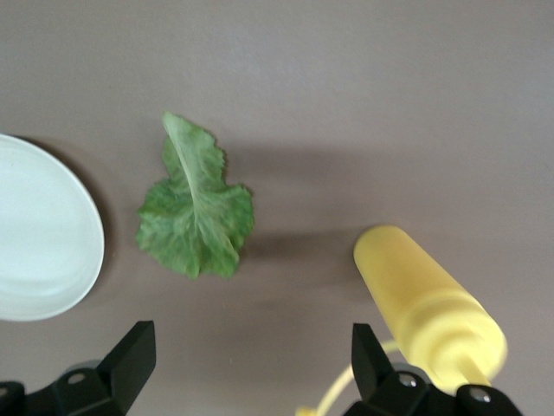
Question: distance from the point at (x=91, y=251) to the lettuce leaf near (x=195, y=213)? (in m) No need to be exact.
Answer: roughly 0.13m

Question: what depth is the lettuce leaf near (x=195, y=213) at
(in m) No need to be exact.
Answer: roughly 0.34m

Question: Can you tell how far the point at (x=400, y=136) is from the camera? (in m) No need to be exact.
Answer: roughly 0.34m

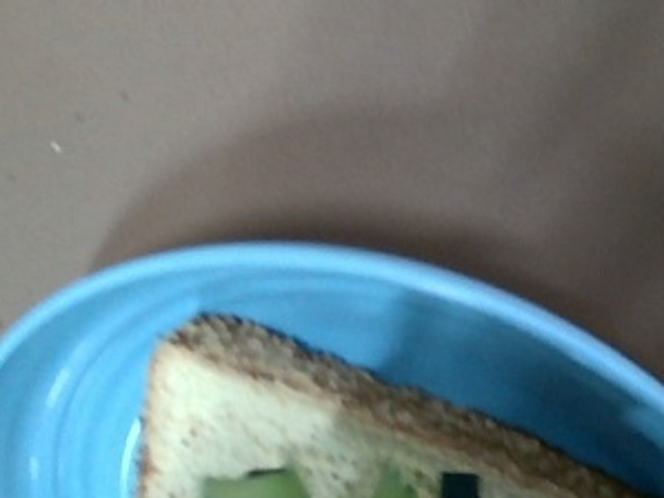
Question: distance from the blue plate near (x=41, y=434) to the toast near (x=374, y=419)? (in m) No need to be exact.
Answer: roughly 0.09m

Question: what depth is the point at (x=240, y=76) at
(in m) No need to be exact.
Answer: roughly 0.17m

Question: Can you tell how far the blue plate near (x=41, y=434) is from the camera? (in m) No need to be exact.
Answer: roughly 0.21m

